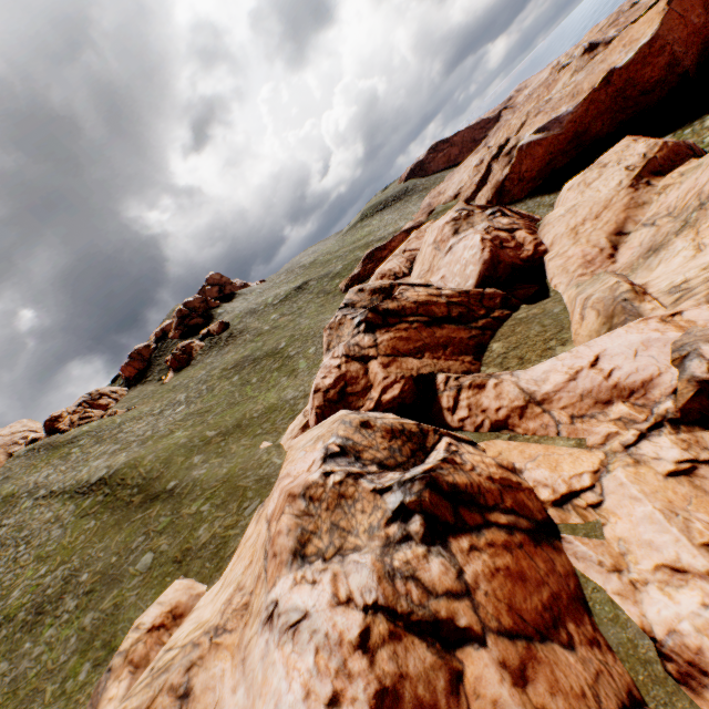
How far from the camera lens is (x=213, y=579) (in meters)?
19.6

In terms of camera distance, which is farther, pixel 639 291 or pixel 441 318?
pixel 441 318

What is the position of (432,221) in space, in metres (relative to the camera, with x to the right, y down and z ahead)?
(11.70, -19.99, 53.09)

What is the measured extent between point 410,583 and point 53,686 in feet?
73.6

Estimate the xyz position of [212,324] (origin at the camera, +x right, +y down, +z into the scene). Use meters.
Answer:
(-27.06, -5.79, 67.38)

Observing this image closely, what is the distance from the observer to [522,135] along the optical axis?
4431cm

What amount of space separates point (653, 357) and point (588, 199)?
65.6 ft

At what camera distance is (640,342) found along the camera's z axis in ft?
50.2

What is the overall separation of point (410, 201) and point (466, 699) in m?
78.4

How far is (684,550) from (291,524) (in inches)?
460

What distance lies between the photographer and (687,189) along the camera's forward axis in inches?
838

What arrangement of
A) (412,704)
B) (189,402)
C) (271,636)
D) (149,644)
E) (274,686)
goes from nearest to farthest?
(412,704) < (274,686) < (271,636) < (149,644) < (189,402)

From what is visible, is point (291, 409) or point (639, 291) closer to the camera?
point (639, 291)

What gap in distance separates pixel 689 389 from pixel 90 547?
37.4 meters

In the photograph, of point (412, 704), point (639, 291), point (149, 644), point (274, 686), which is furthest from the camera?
point (639, 291)

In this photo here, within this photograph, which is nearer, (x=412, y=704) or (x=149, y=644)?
(x=412, y=704)

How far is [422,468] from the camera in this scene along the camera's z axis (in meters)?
12.9

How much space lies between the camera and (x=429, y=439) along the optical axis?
52.0 feet

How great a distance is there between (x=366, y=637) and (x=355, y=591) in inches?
44.4

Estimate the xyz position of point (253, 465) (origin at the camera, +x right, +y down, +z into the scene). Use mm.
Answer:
(-7559, 8303, 26438)

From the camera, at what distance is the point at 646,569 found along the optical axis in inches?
416

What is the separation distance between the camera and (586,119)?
40781mm

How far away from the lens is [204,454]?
101 ft
